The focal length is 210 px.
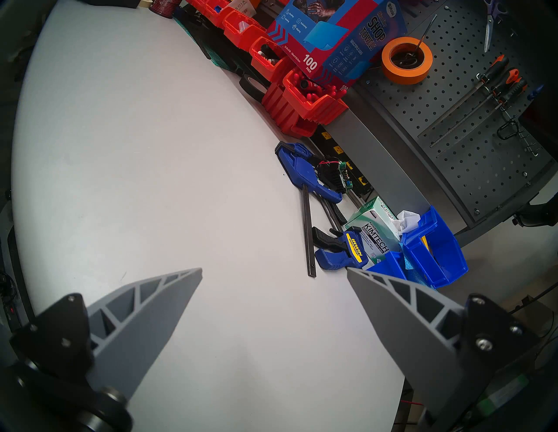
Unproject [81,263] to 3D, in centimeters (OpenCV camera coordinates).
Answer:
(-14.3, 3.7, 13.4)

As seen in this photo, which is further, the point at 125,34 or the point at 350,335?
the point at 125,34

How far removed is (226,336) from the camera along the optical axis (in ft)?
0.57

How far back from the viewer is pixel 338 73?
0.44 metres

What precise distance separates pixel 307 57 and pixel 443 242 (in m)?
0.52

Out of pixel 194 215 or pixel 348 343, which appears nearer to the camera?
pixel 194 215

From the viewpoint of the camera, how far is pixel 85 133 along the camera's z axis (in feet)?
0.62

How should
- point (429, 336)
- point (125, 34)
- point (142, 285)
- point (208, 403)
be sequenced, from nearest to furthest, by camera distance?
point (429, 336)
point (142, 285)
point (208, 403)
point (125, 34)

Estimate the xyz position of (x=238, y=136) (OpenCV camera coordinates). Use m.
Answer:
(-0.071, -0.148, 0.396)

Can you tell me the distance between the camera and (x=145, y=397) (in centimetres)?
11.2

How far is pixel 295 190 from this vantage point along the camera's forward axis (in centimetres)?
41.4

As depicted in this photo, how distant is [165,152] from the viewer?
25.3 cm

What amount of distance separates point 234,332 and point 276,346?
1.86 inches

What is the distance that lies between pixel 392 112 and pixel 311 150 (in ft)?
0.79

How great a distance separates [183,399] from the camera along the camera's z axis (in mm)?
125

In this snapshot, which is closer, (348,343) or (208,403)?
(208,403)

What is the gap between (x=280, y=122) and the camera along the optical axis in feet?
1.83

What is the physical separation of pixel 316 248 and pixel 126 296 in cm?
29.7

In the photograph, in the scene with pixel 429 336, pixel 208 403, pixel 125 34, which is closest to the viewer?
pixel 429 336

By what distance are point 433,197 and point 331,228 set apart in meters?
0.31

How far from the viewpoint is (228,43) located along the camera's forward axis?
735 millimetres

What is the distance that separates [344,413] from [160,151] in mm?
369

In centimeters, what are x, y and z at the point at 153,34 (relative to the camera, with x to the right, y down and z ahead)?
(-31.2, -45.9, 44.2)
